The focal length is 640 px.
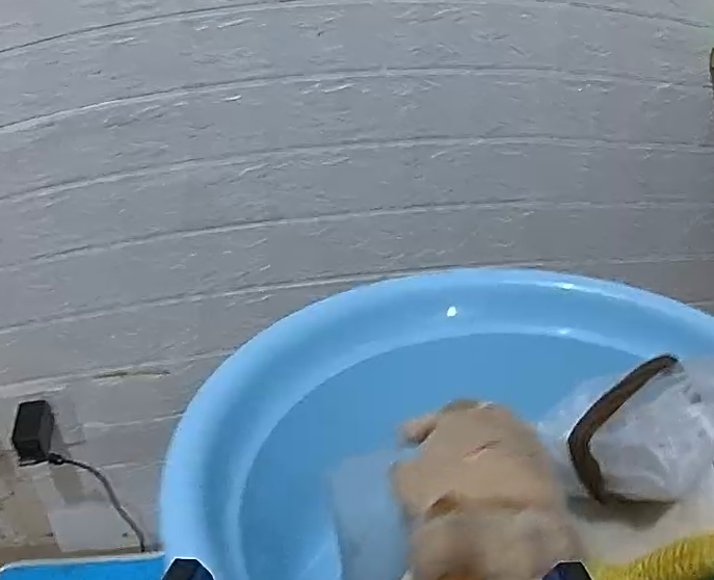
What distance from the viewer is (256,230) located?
0.67 m

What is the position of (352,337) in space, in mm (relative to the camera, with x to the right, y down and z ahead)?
(-2, 21, 280)

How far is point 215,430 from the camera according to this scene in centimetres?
21.0

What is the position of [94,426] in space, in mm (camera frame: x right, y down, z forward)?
(-335, 163, 747)

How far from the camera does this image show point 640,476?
0.580ft

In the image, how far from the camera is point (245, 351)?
0.25 m

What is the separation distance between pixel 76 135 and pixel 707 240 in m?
0.77

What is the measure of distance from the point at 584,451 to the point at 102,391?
2.176ft

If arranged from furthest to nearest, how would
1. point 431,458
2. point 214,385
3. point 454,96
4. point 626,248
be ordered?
1. point 626,248
2. point 454,96
3. point 214,385
4. point 431,458

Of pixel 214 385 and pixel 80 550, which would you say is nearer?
pixel 214 385

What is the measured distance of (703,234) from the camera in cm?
75.8

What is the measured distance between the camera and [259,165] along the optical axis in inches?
25.11

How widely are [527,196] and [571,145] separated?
79 millimetres

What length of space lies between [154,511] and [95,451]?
0.13 m

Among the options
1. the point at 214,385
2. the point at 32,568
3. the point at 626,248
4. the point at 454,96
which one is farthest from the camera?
the point at 626,248

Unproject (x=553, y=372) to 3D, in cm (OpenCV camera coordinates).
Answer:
(9.4, 3.8, 29.5)

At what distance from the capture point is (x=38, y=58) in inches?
21.35

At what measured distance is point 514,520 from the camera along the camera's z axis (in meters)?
0.14

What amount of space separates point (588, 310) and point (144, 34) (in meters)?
0.48

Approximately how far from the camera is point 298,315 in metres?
0.27

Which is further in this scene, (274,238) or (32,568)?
(274,238)

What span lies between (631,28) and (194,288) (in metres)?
0.56

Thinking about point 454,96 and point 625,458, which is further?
point 454,96
